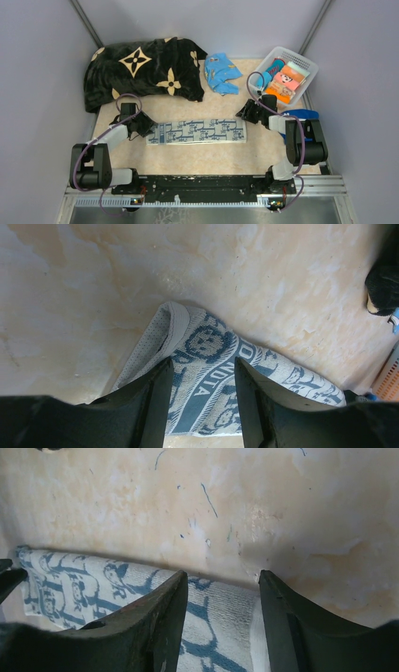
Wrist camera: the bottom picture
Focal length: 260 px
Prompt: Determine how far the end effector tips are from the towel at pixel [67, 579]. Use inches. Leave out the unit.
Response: 10.2

